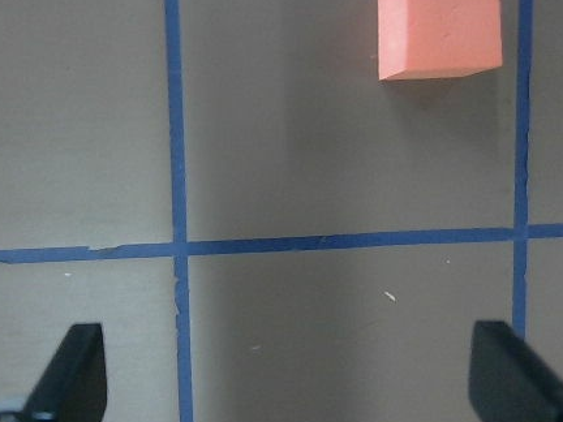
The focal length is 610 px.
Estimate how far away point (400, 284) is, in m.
0.43
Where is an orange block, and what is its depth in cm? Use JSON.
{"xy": [438, 8], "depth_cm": 35.7}
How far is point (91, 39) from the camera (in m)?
0.41
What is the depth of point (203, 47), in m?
0.42
